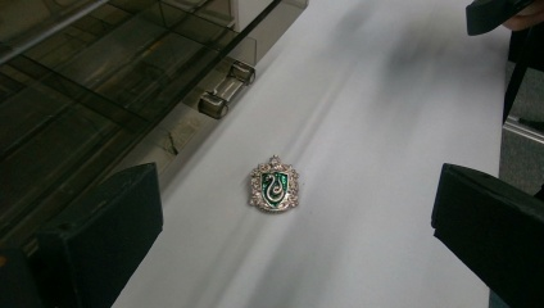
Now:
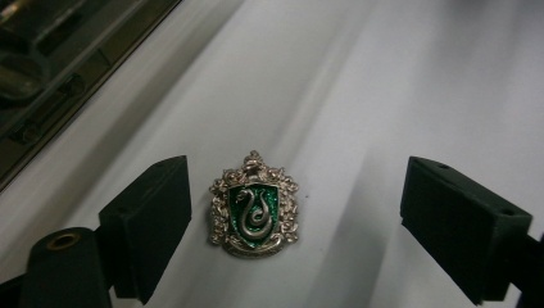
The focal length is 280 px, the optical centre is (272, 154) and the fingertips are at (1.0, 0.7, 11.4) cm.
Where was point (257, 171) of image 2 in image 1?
[276, 165]
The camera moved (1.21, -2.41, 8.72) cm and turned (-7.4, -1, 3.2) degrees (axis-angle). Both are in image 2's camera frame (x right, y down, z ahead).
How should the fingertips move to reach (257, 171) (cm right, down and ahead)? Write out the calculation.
Match in image 1: (276, 165)
Lens distortion: small
Corrected for the turn = (276, 165) rotated by (7.4, 1, -3.2) degrees = (281, 128)
Disparity in y = 128 - 171 = -43 px
Pixels from centre = 128 - 154 = -26 px
Depth = (focal length · move down - pixels from centre · move ahead) / disparity = (280 · (-2.41) - (-26) · 8.72) / (-43) = (-674.8 - (-226.72)) / (-43) = -448.08 / (-43) = 10.4 cm
Right of the camera = (x - centre x) · depth / focal length = (257 - 272) · 10.4 / 280 = -0.6 cm
Down from the camera = (y - centre y) · depth / focal length = (171 - 154) · 10.4 / 280 = 0.6 cm
From the fingertips = (right, down, depth) - fingertips = (-0.6, 0.6, 10.4) - (1.0, 0.7, 11.4) = (-1.6, -0.1, -1.0) cm
If I closed now, would that point be between the fingertips? yes
